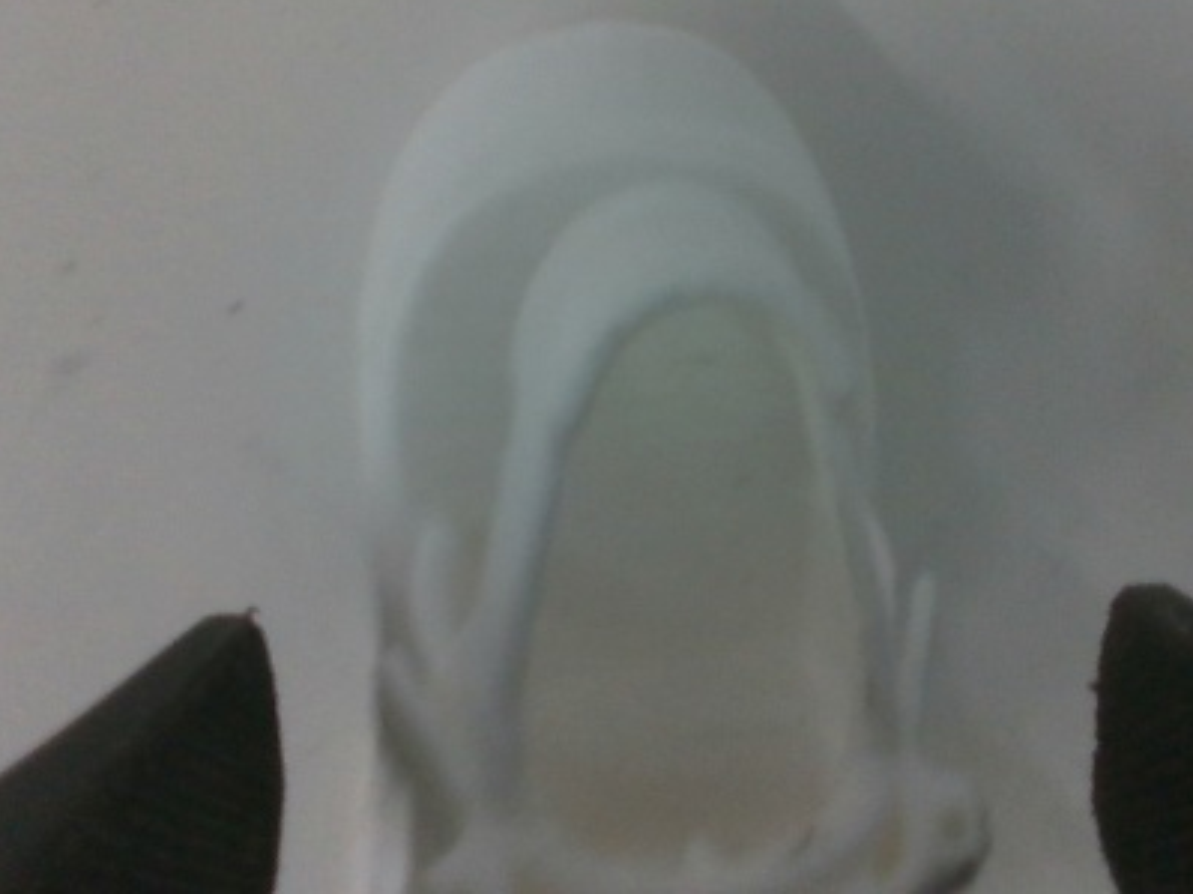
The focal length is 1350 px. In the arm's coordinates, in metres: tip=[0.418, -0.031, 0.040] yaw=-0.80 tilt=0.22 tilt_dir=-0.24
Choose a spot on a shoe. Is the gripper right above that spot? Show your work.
Shoe: at (644, 417)
Going straight down, the gripper lands at: (655, 592)
Offset right in the image ~ 0.000 m
Offset up in the image ~ 0.018 m
Image right, in the arm's axes = (cos(yaw), sin(yaw)) = (cos(-0.80), sin(-0.80)) = (0.697, -0.717)
Image up, in the arm's axes = (-sin(yaw), cos(yaw)) = (0.717, 0.697)
Move = offset right * image right + offset up * image up = 0.000 * (0.697, -0.717) + 0.018 * (0.717, 0.697) = (0.013, 0.013) m
Target = tip + move = (0.418, -0.031) + (0.013, 0.013) = (0.431, -0.018) m
Length of the move = sqrt(0.013**2 + 0.013**2) = 0.018 m
Lined up (within 0.02 m)? 0.018 < 0.02, so yes
